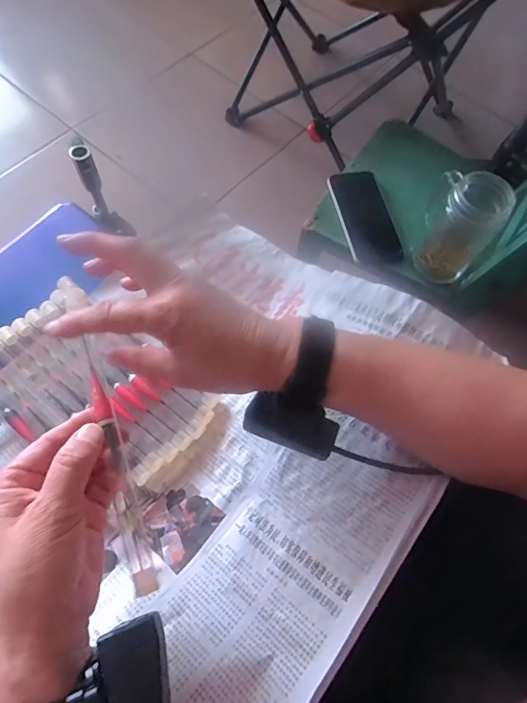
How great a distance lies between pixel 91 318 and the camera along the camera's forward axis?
28.7 centimetres

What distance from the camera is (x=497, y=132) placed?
1166 mm

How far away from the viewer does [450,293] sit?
0.654 metres

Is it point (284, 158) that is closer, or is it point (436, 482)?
point (436, 482)

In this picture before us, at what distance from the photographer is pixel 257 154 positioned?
1119mm

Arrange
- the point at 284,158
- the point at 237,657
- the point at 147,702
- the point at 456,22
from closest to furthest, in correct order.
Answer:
the point at 147,702 < the point at 237,657 < the point at 456,22 < the point at 284,158

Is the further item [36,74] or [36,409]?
[36,74]

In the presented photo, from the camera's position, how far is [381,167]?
738 mm

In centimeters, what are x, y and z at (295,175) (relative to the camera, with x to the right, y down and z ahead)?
(7.7, -42.7, 109.0)

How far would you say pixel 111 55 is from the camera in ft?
5.593

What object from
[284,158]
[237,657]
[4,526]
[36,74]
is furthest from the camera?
[36,74]

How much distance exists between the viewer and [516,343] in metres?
1.113

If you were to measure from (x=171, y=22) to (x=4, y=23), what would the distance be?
0.637m

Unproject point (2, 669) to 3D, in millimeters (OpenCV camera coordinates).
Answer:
(-132, 160, 227)

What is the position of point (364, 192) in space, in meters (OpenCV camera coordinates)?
(0.153, -0.243, 0.686)

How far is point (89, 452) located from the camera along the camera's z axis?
10.58 inches

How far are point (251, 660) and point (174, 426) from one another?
7.46 inches

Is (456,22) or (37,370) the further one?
(456,22)

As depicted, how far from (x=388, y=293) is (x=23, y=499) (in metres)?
0.312

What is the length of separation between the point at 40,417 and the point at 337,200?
51.3 centimetres

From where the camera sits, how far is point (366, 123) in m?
1.181

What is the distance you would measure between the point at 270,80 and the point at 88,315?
101.5cm

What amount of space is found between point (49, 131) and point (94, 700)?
48.93 inches
